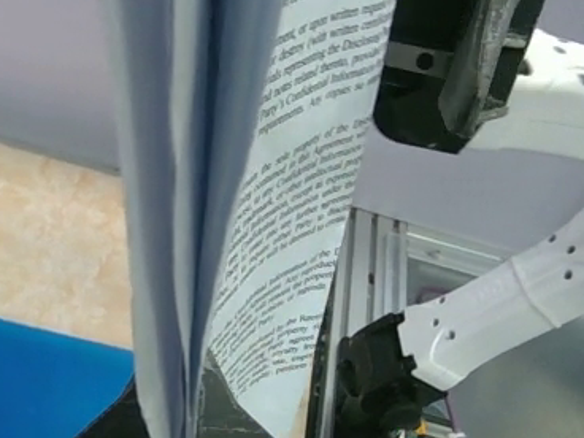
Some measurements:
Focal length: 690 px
> What's the camera depth reading for the spot at pixel (435, 248) in cm? Digits only.
94.5
> What is the depth value of the spot at pixel (432, 257) in cm? Digits only.
93.2
> how far between the spot at pixel (559, 218) and the spot at pixel (432, 257)
(Unit: cm) Digits only.
16.0
> the depth at the spot at pixel (522, 84) in cm? Digits only.
39.0
> What distance separates the spot at pixel (532, 240) from the spot at pixel (59, 234) in cm? Digits only.
60.9
> is the camera less than 200 centimetres away from the spot at pixel (59, 234)
Reply YES or NO.
YES
> Find the depth of the spot at pixel (559, 218). (Unit: cm) Digits only.
92.5
